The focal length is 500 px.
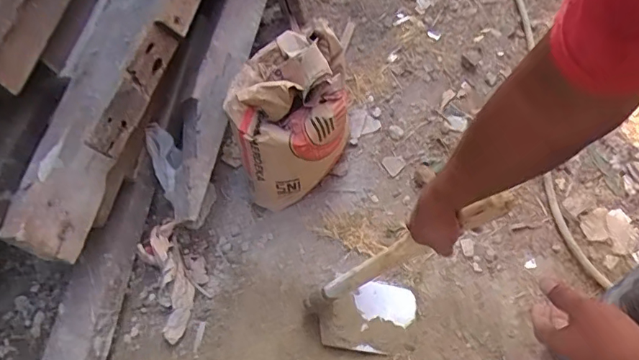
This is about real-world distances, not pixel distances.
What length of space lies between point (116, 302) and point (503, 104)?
1032 mm

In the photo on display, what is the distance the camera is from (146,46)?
112.8cm

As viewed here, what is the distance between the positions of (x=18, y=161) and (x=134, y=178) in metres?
0.267

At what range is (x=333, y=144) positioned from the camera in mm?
1215

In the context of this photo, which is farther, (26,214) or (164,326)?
(164,326)

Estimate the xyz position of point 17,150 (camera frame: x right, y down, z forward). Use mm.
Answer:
(-722, -70, 1206)

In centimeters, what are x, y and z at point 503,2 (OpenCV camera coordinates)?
(66.0, -63.7, 181.1)

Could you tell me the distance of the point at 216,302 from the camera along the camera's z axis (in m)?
1.230

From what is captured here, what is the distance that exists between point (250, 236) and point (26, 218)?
518 millimetres

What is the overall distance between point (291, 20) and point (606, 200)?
122.9 cm

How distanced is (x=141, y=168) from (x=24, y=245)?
379mm

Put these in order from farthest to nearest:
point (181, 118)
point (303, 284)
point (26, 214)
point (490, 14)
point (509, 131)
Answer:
1. point (490, 14)
2. point (181, 118)
3. point (303, 284)
4. point (26, 214)
5. point (509, 131)

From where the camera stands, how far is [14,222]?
1001 millimetres

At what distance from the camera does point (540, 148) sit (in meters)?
0.476

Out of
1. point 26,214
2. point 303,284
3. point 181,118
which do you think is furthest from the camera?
point 181,118

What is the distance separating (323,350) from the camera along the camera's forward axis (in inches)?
45.42

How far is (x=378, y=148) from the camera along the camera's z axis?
4.793 ft

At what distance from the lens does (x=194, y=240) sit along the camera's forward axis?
4.292 feet

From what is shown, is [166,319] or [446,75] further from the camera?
[446,75]

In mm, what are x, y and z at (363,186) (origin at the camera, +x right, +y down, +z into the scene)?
(121, 17, 1399)

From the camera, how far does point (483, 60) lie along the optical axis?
1647 millimetres

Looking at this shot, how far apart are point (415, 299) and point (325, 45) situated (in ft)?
2.094

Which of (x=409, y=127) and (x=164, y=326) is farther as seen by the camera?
(x=409, y=127)
